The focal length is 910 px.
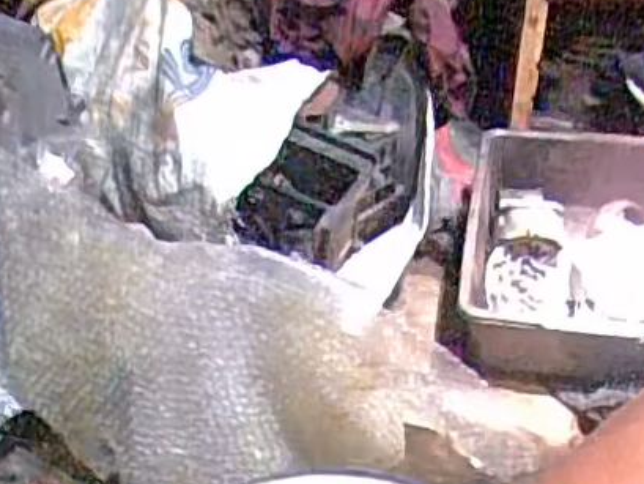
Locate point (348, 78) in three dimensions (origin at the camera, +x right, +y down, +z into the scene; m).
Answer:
(0.033, -0.199, 1.131)

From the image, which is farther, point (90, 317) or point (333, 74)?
point (333, 74)

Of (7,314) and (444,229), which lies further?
(444,229)

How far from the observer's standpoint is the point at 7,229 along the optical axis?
94.1 centimetres

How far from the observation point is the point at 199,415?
883mm

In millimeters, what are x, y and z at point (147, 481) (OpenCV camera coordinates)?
(-177, 243, 911)

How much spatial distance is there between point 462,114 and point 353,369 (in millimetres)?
589

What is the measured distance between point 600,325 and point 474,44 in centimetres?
44.8

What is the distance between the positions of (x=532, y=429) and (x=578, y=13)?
0.60 m

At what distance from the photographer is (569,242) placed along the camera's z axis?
1203 mm

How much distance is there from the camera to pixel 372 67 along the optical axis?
114.3cm

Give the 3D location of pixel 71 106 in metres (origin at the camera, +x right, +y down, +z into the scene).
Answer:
(-0.331, -0.178, 1.228)

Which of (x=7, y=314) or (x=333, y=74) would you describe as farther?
(x=333, y=74)

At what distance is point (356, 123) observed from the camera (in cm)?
115.9

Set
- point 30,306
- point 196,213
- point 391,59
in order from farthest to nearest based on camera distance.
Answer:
point 391,59, point 196,213, point 30,306

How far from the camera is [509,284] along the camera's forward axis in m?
1.17

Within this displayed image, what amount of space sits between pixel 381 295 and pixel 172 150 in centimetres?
33.7

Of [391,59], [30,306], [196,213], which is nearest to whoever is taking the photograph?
[30,306]

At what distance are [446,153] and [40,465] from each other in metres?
0.77

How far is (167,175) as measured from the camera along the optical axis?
110.6cm

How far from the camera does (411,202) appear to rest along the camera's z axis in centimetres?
123.0

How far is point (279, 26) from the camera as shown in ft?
3.96

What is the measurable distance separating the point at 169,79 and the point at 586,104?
0.62 m
